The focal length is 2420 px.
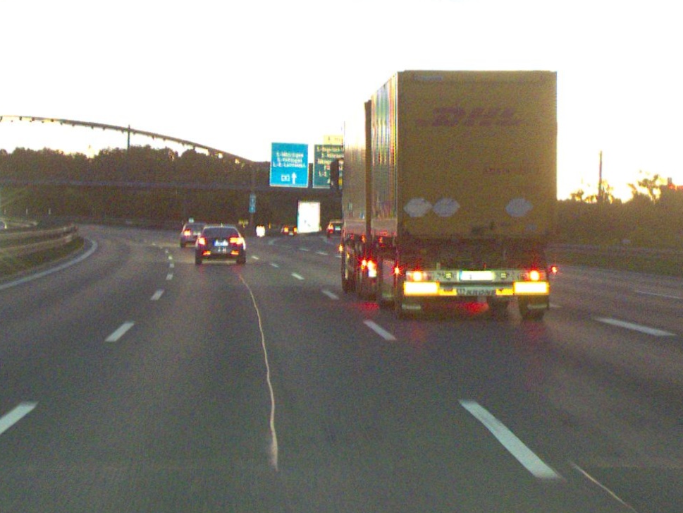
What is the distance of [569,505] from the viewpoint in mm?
13109

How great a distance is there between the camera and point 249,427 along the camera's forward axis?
709 inches

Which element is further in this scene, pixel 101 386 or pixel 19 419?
pixel 101 386

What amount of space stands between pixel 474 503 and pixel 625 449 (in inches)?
127

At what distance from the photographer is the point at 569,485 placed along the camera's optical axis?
46.2 feet

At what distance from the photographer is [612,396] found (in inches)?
823

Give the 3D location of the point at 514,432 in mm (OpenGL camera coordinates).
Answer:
(1250, -1262, -17440)

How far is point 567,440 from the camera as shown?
16.8m

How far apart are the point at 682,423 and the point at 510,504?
5207 mm

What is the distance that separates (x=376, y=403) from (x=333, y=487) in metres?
6.30

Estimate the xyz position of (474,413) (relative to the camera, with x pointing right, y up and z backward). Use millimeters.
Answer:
(1041, -1222, -19034)

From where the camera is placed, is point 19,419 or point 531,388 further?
point 531,388

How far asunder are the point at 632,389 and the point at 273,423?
4739 millimetres

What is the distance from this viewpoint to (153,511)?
13003 millimetres

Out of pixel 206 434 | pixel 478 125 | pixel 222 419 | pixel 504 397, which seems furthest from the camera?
pixel 478 125

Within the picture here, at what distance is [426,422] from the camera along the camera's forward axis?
1828cm

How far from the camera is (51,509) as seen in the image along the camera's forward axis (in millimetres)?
13080

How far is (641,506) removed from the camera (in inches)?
517

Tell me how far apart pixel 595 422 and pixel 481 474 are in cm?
376

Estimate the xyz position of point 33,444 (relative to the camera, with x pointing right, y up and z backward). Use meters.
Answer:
(-2.14, -1.29, -16.71)

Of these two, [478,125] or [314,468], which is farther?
[478,125]

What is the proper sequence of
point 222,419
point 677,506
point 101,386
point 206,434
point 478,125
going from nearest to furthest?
point 677,506
point 206,434
point 222,419
point 101,386
point 478,125

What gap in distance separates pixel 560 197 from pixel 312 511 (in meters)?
24.9
